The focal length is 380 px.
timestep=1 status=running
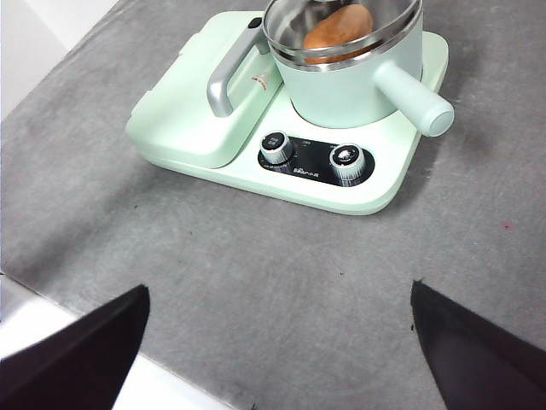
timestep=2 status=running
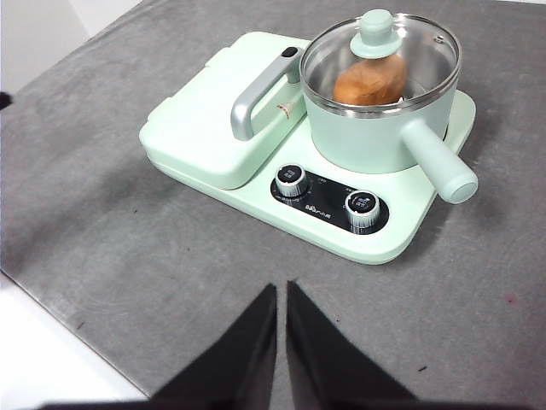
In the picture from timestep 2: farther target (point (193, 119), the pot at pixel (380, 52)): point (193, 119)
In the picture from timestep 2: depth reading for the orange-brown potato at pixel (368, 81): 0.382 meters
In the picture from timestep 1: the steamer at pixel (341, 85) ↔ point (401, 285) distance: 0.200 meters
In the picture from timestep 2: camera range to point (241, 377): 0.073 meters
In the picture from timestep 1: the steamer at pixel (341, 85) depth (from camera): 0.372 meters
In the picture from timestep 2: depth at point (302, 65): 0.401 meters
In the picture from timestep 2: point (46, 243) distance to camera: 0.522 meters
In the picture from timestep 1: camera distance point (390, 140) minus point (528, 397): 0.322 meters
